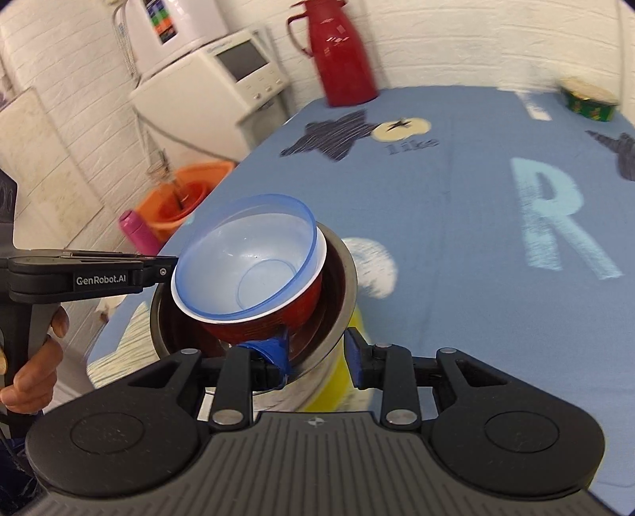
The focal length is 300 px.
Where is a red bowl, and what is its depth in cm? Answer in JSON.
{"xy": [292, 316], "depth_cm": 14.3}
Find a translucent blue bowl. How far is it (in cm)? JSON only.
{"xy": [245, 260], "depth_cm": 18.6}
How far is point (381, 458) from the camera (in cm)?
4.5
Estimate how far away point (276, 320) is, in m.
0.138
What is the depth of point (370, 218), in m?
0.345
